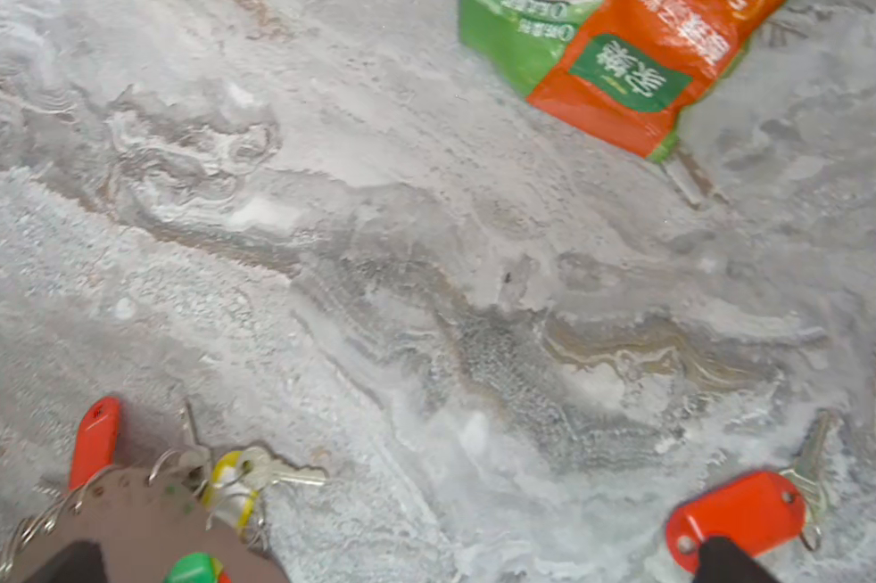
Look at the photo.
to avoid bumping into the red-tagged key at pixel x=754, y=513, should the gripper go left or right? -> left
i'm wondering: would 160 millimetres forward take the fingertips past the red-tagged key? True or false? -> true
